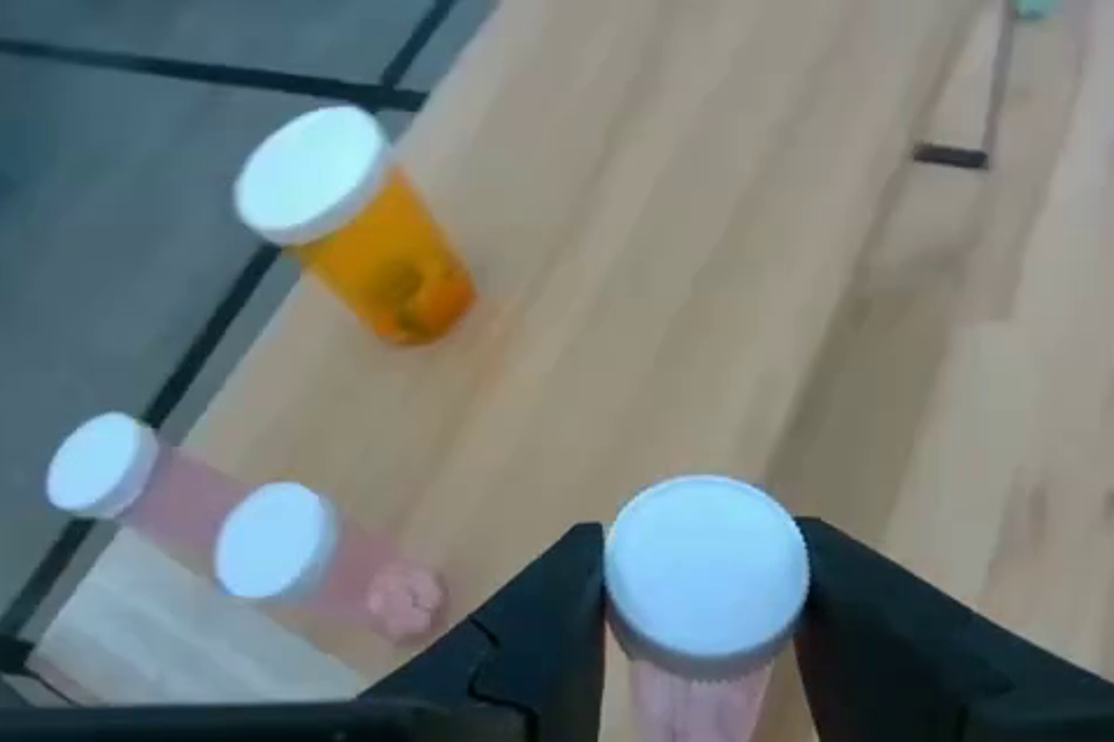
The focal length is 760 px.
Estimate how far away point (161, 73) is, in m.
2.420
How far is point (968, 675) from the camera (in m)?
0.063
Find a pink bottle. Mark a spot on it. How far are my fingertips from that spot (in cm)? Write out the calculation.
Where the fingertips would meet: pixel (694, 557), depth: about 11.0 cm
Pink bottle: pixel (705, 547), depth: about 9.5 cm
Ahead = object depth - fingertip depth = 9.5 - 11.0 = -1.5 cm
Right of the fingertips: about 0.0 cm
Down from the fingertips: about -0.4 cm
Distance = sqrt(ahead^2 + right^2 + down^2) = sqrt((-1.5)^2 + 0.0^2 + (-0.4)^2) = 1.6 cm
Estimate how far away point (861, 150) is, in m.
0.244
